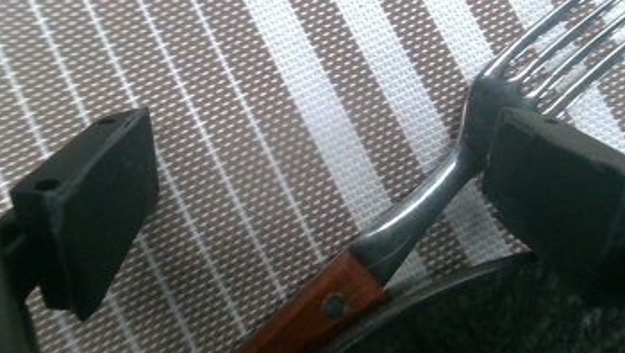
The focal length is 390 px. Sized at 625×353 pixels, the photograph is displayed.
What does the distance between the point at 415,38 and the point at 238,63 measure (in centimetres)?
4.8

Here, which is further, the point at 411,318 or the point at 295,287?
the point at 295,287

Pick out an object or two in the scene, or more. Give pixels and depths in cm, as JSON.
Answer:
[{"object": "fork", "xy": [416, 209], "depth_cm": 9.9}, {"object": "striped placemat", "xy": [275, 84], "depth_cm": 10.1}, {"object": "dark plate", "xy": [454, 325], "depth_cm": 8.0}]

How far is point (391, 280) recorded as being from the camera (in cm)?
9.9

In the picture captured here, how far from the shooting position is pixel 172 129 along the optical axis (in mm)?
97

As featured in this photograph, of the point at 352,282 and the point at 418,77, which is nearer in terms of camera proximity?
the point at 352,282

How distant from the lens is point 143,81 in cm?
9.7

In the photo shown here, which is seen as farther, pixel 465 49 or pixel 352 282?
pixel 465 49

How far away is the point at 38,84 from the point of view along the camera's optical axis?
0.311 ft

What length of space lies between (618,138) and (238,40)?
0.354ft

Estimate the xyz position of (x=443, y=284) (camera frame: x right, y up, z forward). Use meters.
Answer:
(0.026, -0.021, 0.078)

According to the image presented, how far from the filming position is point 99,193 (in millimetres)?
66

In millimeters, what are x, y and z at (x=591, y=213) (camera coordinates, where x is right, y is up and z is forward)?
(46, -6, 65)

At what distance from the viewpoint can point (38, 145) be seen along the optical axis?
0.094m

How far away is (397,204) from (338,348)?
0.132 ft

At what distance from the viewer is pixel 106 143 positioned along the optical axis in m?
0.069

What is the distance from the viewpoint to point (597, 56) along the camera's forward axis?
0.362 feet

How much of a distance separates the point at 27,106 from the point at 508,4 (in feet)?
0.431
